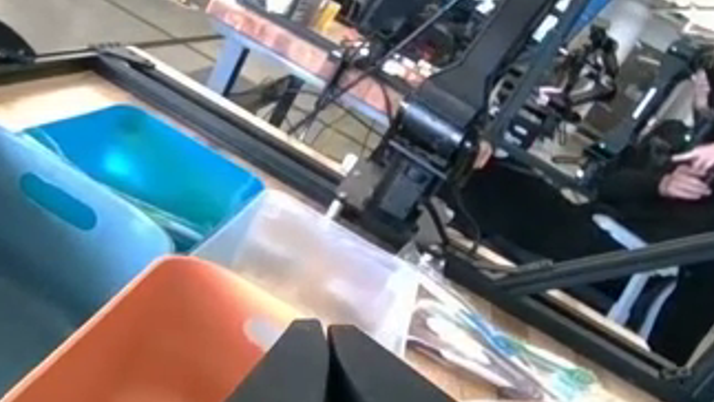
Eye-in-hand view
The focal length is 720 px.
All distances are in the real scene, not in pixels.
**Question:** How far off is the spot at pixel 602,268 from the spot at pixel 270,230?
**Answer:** 386 millimetres

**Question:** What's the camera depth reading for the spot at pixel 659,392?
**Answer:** 778 millimetres

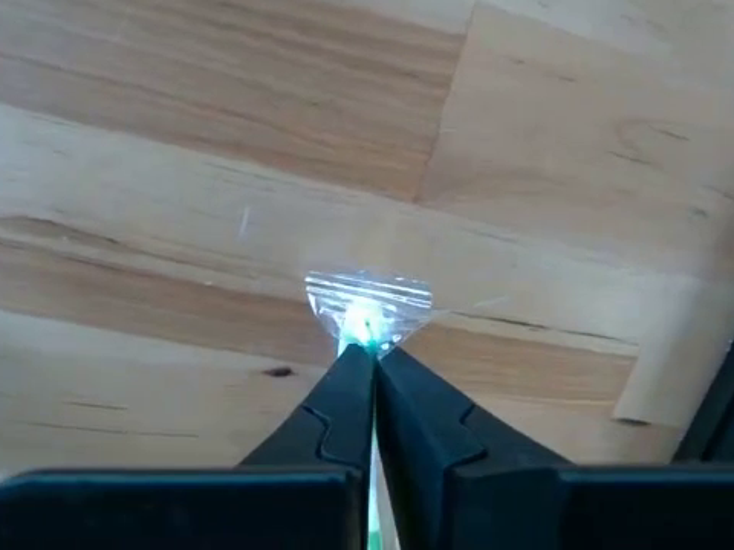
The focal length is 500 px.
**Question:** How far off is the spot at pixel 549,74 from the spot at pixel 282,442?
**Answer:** 100 millimetres

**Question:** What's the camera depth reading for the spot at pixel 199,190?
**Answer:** 106 millimetres

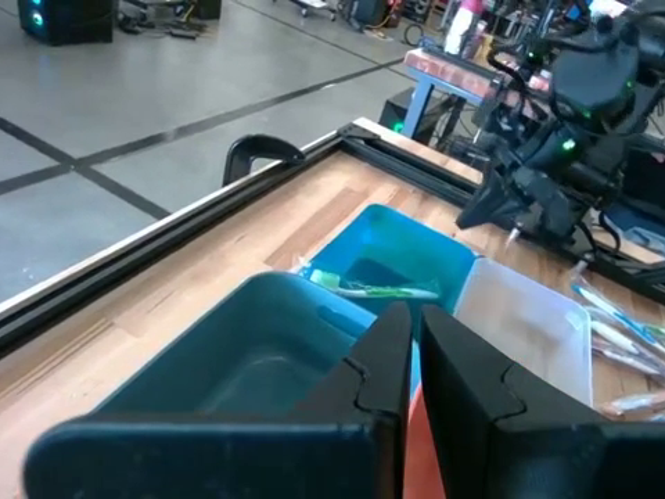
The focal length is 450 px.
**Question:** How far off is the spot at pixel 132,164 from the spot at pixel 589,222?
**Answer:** 2058 millimetres

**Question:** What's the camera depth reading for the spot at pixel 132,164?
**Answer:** 2206 millimetres

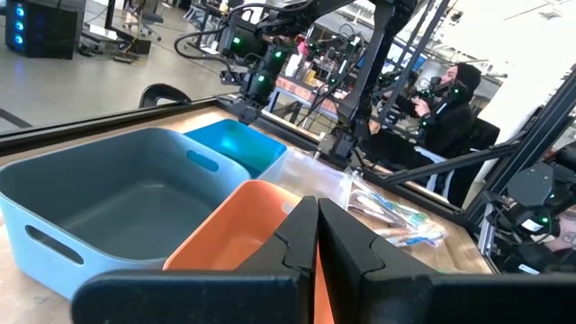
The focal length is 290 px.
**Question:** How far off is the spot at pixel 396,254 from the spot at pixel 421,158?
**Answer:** 2133 millimetres

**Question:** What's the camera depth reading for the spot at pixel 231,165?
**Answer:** 365 millimetres

